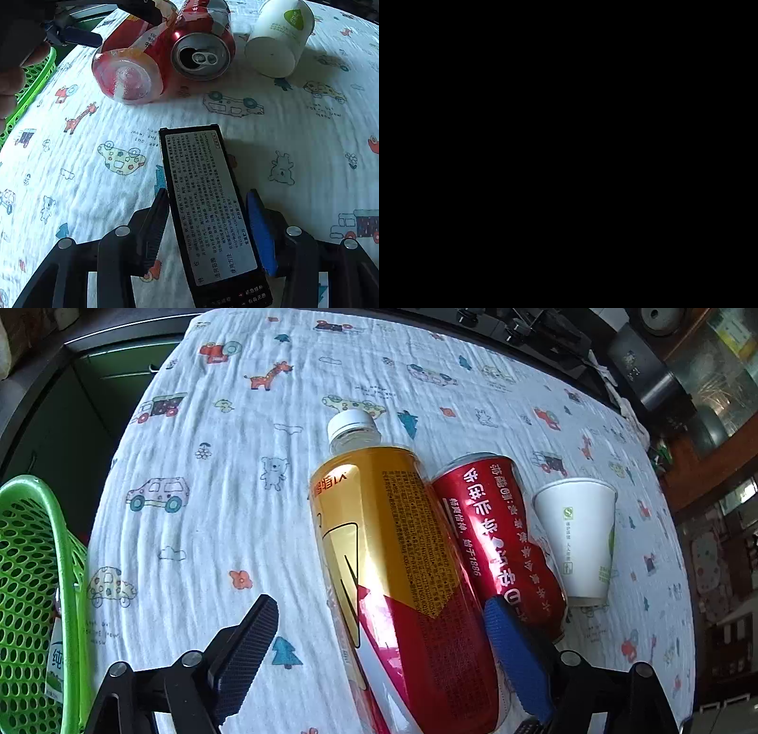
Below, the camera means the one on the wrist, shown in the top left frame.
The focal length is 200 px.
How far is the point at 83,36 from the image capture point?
0.17 meters

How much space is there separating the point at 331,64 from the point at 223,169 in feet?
0.67

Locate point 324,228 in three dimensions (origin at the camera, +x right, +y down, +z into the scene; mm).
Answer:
(93, 54, 111)

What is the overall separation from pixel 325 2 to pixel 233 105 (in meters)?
0.51

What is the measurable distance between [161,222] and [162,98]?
128 millimetres

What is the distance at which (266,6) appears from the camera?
0.16 m

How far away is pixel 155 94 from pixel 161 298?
0.16 metres

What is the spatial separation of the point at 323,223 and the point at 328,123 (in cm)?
9.2

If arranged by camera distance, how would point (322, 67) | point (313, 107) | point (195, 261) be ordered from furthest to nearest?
point (322, 67), point (313, 107), point (195, 261)

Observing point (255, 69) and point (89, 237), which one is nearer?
point (89, 237)

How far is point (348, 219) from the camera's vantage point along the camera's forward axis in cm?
10.9

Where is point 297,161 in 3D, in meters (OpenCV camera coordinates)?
(0.082, 0.006, 0.139)

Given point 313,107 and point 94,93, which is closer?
point 313,107

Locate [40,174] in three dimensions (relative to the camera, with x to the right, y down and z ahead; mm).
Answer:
(-159, 24, 170)

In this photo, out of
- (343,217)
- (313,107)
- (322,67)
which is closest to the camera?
(343,217)

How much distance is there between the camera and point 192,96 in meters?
0.18

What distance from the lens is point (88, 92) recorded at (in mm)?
216

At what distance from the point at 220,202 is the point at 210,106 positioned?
0.10 meters

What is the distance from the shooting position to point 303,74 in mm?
181

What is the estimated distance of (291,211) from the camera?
0.12 metres

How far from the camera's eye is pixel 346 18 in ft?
0.84

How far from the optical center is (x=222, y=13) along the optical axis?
0.17 m

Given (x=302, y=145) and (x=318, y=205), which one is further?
(x=302, y=145)
